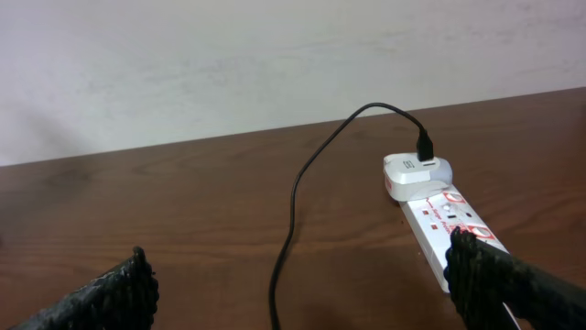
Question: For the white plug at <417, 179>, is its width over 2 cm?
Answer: Yes

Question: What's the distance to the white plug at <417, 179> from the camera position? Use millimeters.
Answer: 320 mm

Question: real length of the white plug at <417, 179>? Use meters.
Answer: 0.069 m

